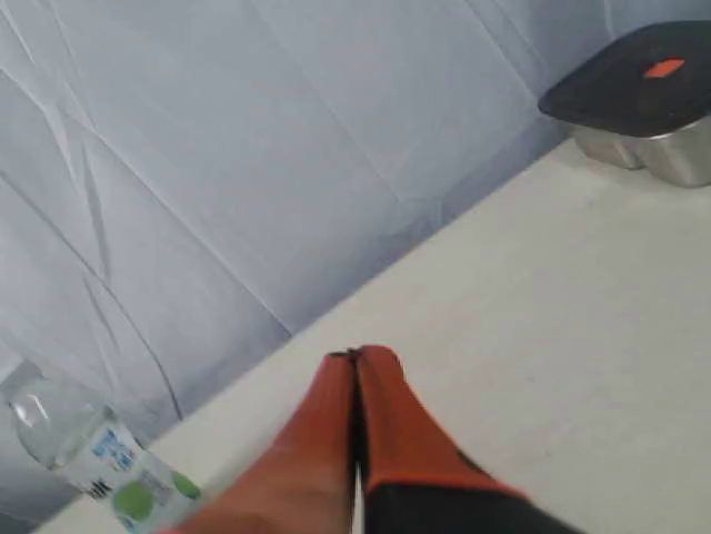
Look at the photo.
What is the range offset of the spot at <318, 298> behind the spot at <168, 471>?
My estimate is 237 mm.
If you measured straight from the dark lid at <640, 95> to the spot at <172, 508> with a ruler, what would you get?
Just about 580 mm.
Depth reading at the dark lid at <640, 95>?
Looks like 505 mm.
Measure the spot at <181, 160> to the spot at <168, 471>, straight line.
I'd say 355 mm.
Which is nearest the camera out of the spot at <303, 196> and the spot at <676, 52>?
That would be the spot at <676, 52>.
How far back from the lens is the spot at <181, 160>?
It's roughly 680 mm from the lens.
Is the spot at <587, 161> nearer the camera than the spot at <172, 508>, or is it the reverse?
The closer one is the spot at <172, 508>.
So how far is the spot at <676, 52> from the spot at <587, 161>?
It's about 131 mm.
